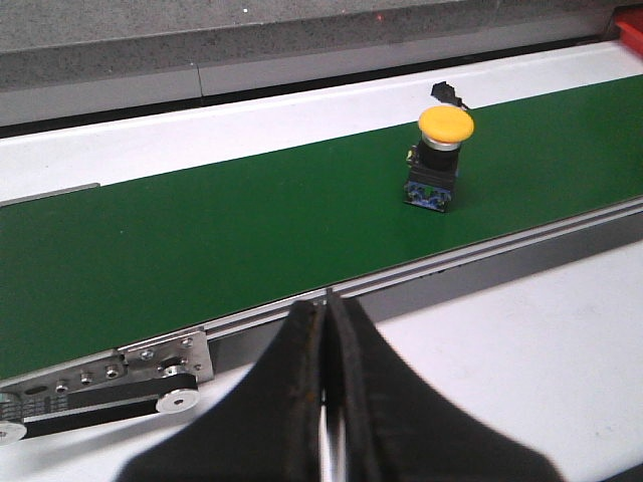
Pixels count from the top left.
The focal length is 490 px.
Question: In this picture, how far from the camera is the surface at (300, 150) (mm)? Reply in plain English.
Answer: The depth of the surface at (300, 150) is 432 mm.

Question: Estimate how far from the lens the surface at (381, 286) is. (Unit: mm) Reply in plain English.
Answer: The surface at (381, 286) sits 354 mm from the camera.

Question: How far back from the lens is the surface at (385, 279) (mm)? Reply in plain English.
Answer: Relative to the camera, the surface at (385, 279) sits at a depth of 351 mm.

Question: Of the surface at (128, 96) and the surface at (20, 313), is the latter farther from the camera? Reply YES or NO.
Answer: NO

